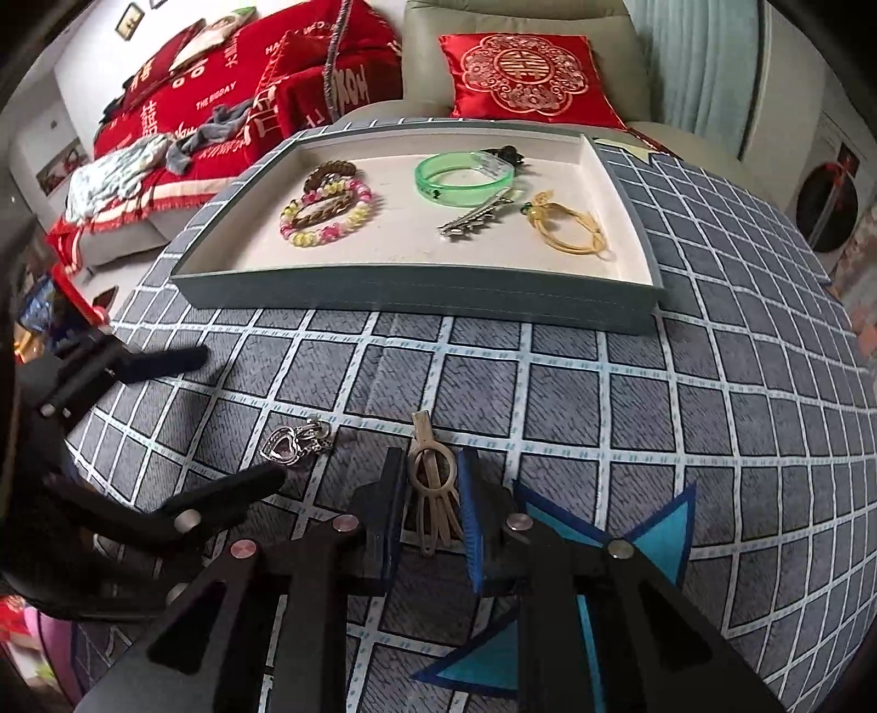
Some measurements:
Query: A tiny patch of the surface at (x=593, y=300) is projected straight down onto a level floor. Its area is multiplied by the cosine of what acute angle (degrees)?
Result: 88
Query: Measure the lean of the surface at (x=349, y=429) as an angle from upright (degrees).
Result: 90
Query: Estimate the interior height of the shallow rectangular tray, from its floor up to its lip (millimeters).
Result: 31
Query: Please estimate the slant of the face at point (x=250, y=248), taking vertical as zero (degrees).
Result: 88
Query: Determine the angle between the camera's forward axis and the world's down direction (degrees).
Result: 34
